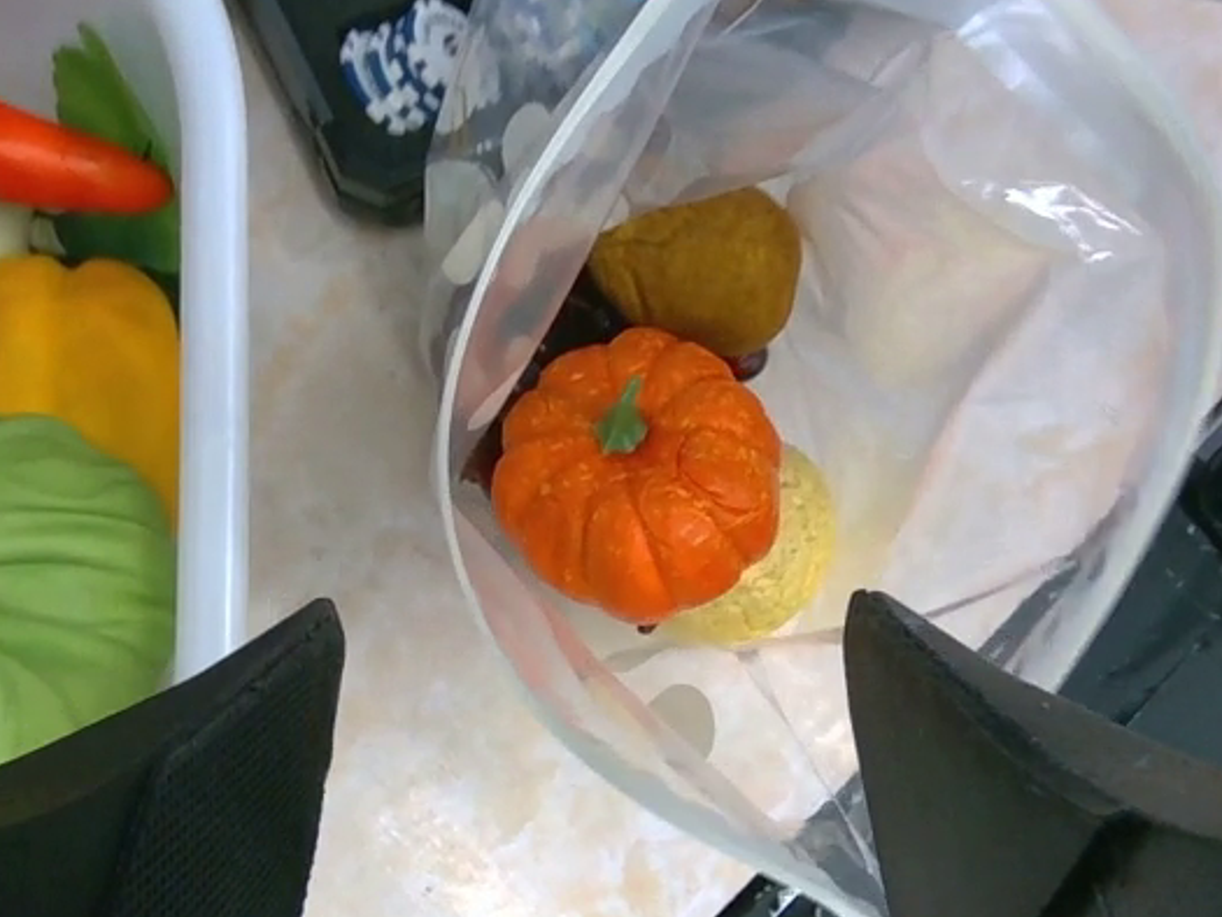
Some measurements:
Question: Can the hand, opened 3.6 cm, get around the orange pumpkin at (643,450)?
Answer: No.

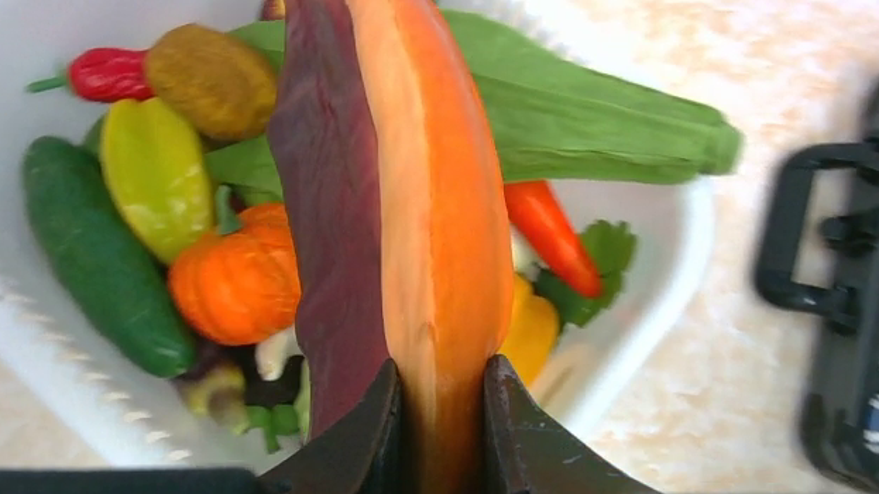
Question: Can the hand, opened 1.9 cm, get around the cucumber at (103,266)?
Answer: No.

